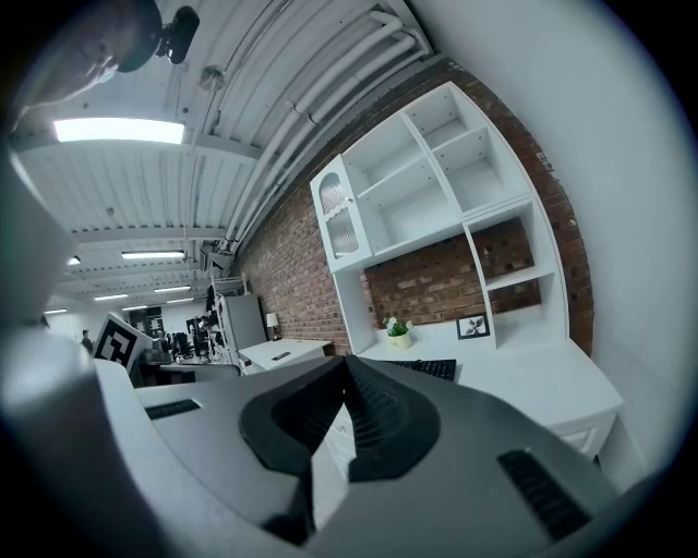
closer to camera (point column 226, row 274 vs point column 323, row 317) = point column 323, row 317
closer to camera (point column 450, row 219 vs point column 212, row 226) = point column 450, row 219
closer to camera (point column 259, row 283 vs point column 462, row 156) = point column 462, row 156
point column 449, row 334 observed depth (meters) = 0.77
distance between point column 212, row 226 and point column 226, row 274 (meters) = 1.71
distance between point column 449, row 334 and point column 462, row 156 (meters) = 0.88
